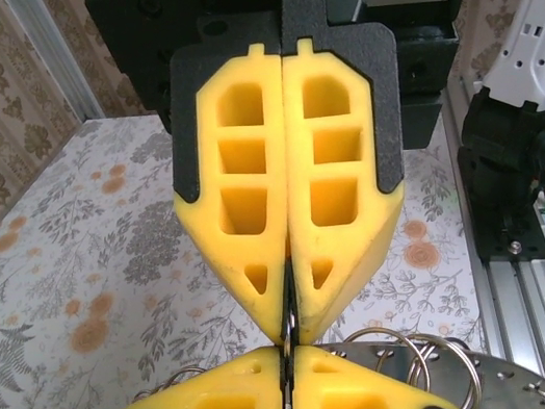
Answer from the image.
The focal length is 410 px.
**The surface at (35,273) is how far from the camera, in m?**
0.565m

**Is the surface at (146,167) farther from the camera than the surface at (243,320)?**
yes

**how far is the surface at (77,111) from the surface at (7,364) in real life
(in m)**
0.591m

**dist the surface at (35,273) to the surface at (243,320), in m?**
0.322m

